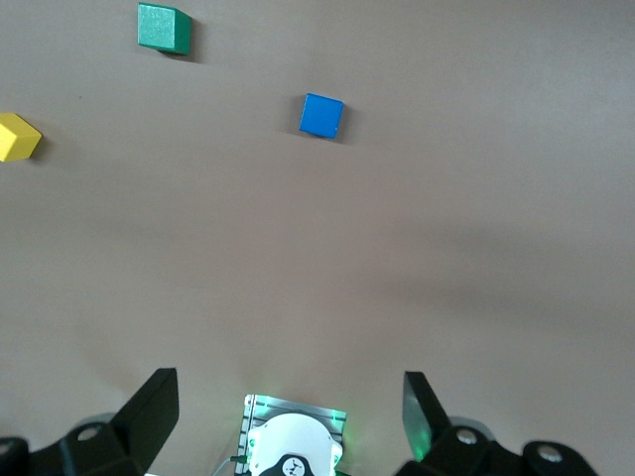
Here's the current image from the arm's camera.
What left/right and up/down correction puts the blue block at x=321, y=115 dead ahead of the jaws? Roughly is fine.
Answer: 17 mm to the right, then 183 mm up
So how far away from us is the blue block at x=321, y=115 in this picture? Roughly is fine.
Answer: 510 mm
